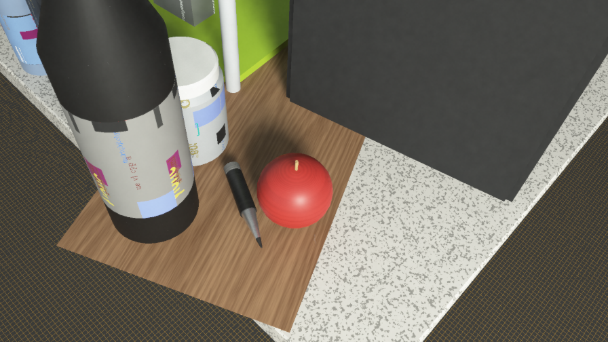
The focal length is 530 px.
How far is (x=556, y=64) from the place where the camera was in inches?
14.68

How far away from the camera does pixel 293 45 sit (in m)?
0.496

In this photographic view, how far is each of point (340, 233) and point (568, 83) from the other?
213 mm

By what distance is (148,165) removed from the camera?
1.210 ft

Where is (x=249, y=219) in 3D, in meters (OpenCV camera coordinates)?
(-0.046, 0.041, 0.452)

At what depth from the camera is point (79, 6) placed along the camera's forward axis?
279 millimetres

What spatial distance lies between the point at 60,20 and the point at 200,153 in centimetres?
20.9

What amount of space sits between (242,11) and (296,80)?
156 millimetres

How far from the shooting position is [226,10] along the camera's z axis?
18.80 inches

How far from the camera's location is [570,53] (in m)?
0.362

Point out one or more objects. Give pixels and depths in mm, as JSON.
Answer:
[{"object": "marker", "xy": [243, 198], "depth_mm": 461}]

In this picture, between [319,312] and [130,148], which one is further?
[319,312]

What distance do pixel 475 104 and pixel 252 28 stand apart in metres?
0.287

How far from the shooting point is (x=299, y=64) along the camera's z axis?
51.0 centimetres

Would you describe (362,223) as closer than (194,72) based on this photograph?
No

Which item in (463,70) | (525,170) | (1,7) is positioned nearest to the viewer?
(463,70)

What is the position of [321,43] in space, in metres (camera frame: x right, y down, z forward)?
(0.016, -0.114, 0.476)

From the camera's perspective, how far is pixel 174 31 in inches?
23.62
